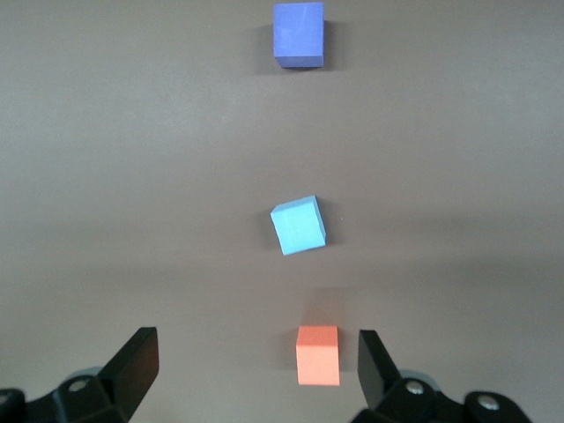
Input: In this picture, how far from the camera is pixel column 543, row 405? No need to be exact. Tell me briefly.
Output: Somewhere near 21 inches.
Input: Is pixel column 68, row 162 set back farther from the camera than pixel column 147, row 379? Yes or no?
Output: Yes.
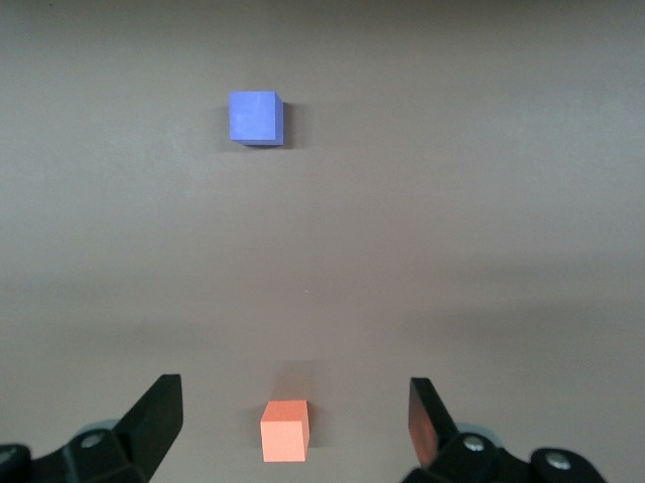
Input: In this picture, how far from the camera is pixel column 114, row 448? No need to be exact. Tell me briefly.
Output: Somewhere near 4 inches.
Input: Is pixel column 139, row 417 set back farther from the camera than pixel column 375, row 343? Yes or no?
Output: No.
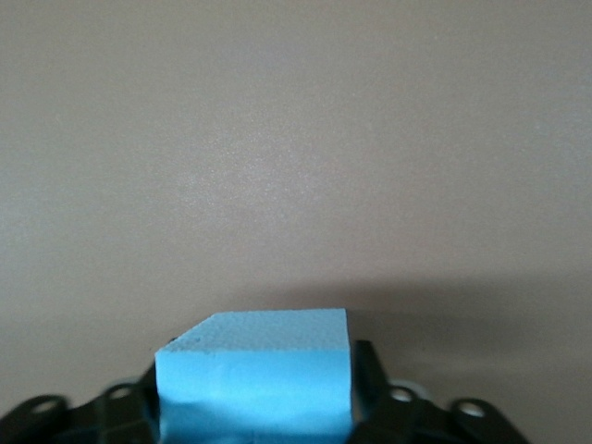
Input: In this picture, how far from the camera is pixel column 85, row 52? No need to be exact. Tell me briefly.
Output: Somewhere near 7 inches.
Input: Is pixel column 386, row 422 set back farther from the camera than pixel column 390, row 221? Yes or no?
Output: No.
